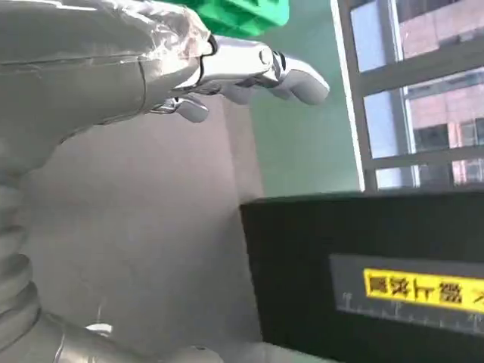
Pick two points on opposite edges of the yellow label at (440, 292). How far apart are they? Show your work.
Actual span: about 2.1 cm
Edges: (439, 307), (442, 275)
Apparent span = sqrt((442 - 439)^2 + (307 - 275)^2) = 32 px
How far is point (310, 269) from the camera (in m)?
0.26
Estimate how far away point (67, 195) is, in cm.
19.0
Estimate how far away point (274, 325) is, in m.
0.30
